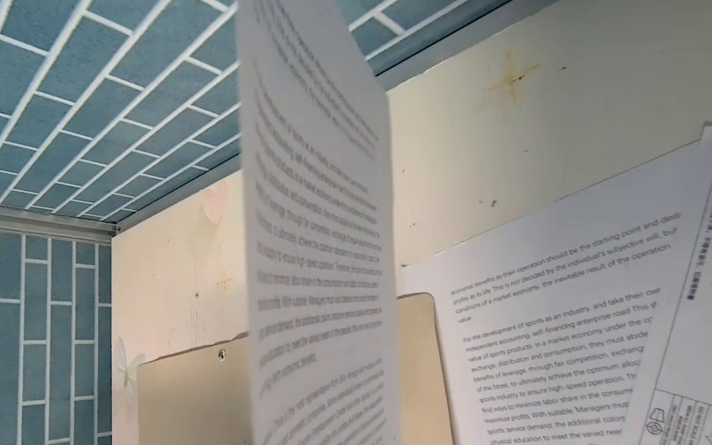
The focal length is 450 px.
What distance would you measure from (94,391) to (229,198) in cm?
46.0

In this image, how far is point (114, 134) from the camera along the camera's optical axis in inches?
18.22

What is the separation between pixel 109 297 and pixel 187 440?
0.36 m

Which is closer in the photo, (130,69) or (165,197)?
(130,69)

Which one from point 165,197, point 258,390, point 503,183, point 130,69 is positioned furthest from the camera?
point 165,197

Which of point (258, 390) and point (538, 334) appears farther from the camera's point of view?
point (538, 334)

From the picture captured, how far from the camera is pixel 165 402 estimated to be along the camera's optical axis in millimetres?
546

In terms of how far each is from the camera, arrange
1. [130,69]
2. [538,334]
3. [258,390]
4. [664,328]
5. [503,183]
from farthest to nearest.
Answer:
[130,69], [503,183], [538,334], [664,328], [258,390]

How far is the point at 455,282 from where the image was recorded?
338mm

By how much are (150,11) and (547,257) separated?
30.1 centimetres

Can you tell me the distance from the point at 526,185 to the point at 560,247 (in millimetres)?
43

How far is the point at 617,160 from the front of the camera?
0.30 meters

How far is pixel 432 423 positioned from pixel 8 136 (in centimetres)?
49.5

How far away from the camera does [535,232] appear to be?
12.37 inches

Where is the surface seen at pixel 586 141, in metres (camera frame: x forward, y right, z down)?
(0.309, 0.129, -0.041)

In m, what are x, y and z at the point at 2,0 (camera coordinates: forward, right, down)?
(0.276, -0.233, -0.138)

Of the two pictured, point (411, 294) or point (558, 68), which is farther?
point (411, 294)

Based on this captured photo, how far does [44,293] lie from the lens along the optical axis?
0.65 metres

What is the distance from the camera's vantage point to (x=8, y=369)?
1.908ft

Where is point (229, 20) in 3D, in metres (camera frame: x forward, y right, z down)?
(0.336, -0.094, -0.135)

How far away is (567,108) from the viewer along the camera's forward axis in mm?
319

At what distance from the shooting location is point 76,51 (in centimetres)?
33.2

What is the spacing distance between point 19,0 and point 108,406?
0.64m
